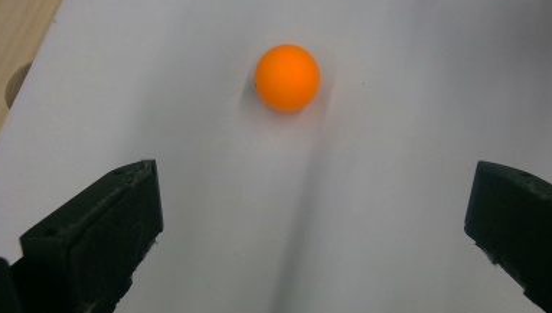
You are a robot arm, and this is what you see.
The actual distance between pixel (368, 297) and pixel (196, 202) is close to 120 millimetres.
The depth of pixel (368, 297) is 182 millimetres.
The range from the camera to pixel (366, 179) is 197 millimetres.
